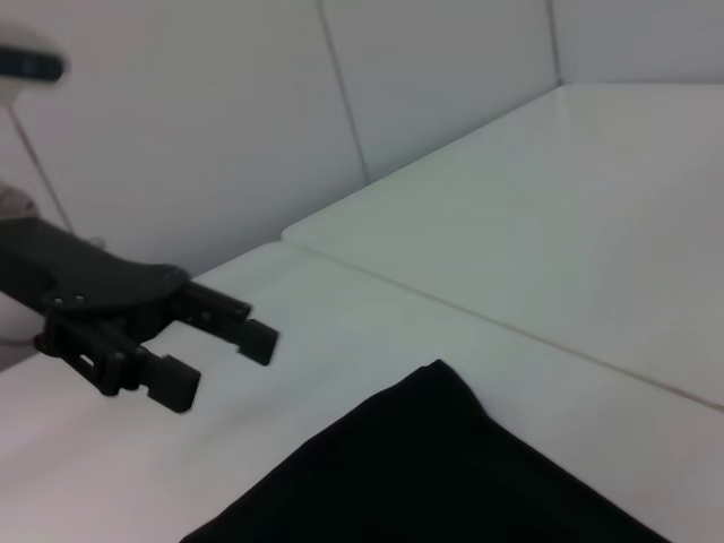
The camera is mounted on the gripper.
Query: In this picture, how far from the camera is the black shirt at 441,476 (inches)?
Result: The camera is 17.2 in from the black shirt at 441,476.
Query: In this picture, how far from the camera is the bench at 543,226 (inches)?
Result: The camera is 28.1 in from the bench at 543,226.
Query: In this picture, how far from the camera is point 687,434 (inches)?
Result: The camera is 16.4 in from point 687,434.
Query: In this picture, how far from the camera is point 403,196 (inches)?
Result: The camera is 35.5 in from point 403,196.
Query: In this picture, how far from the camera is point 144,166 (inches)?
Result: The camera is 32.9 in from point 144,166.
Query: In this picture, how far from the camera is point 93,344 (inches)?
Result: The camera is 15.4 in from point 93,344.
